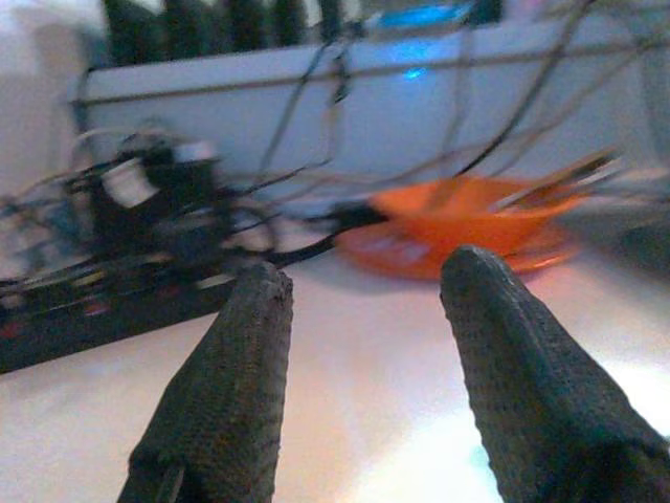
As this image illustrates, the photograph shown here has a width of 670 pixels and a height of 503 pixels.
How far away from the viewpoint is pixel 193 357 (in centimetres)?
6.9

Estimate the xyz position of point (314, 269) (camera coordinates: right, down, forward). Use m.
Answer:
(-0.025, 0.014, 0.434)

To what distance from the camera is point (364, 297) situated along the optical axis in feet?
1.18

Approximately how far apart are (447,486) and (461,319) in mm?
113

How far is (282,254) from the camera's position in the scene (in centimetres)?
46.5

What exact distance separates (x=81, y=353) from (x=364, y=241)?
27.3 cm

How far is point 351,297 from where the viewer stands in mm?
361

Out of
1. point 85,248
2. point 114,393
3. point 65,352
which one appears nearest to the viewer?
point 114,393

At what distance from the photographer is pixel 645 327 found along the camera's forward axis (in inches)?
10.67

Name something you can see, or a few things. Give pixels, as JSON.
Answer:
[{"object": "orange bowl", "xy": [466, 214]}]

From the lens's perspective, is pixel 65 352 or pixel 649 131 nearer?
pixel 65 352

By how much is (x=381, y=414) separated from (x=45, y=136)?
58.8 centimetres

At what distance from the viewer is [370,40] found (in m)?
0.53

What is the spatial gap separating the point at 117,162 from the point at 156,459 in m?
0.52

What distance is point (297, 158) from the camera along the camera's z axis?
58.8 cm

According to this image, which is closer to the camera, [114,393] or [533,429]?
[533,429]

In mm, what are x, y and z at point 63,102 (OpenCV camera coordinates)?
(-383, -216, 578)

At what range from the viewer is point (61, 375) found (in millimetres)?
289
